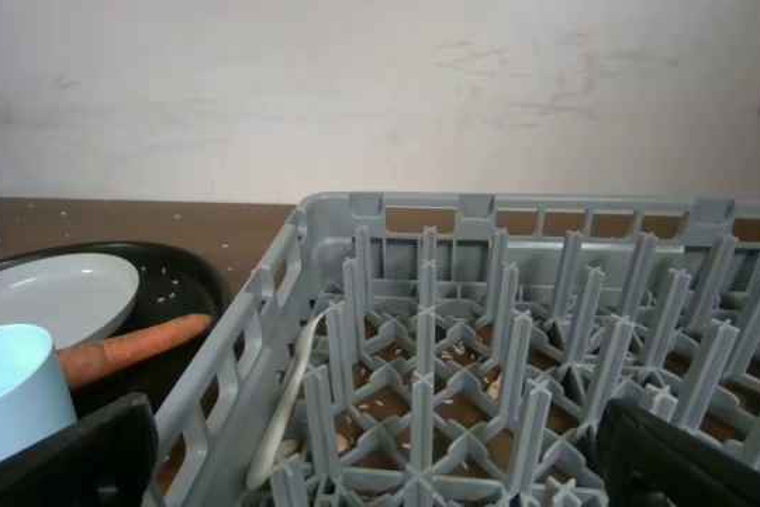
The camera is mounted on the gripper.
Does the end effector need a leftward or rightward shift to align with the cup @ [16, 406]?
Left
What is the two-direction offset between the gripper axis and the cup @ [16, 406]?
Left: 18.1 cm and down: 9.6 cm
